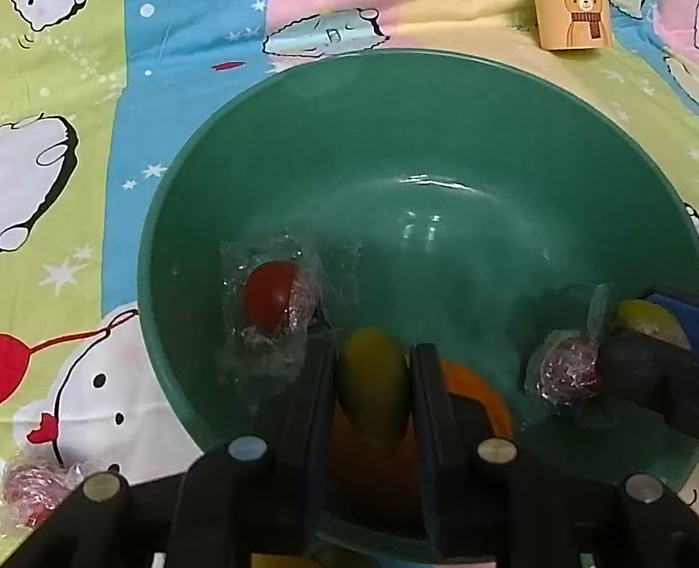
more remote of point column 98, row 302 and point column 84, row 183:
point column 84, row 183
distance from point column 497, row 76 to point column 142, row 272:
18 cm
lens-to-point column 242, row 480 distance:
7 cm
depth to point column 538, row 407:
19 cm
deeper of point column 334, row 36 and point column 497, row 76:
point column 334, row 36
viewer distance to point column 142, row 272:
14 cm
